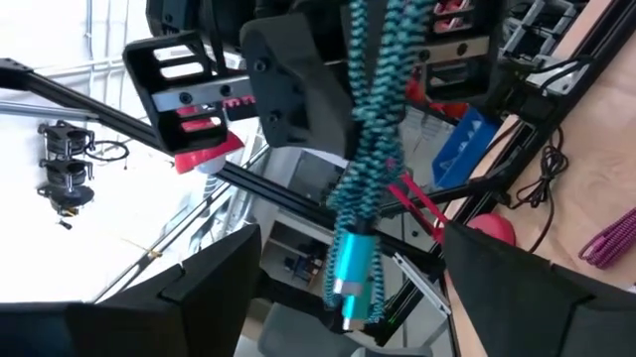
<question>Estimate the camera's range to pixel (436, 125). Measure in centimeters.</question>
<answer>311.9</answer>
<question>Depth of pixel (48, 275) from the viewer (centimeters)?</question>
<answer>276.5</answer>
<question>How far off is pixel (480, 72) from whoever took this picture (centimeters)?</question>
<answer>17.3</answer>
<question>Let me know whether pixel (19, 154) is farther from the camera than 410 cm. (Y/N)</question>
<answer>N</answer>
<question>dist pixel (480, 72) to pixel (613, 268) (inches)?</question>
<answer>12.2</answer>
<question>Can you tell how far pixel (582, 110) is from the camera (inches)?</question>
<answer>19.0</answer>
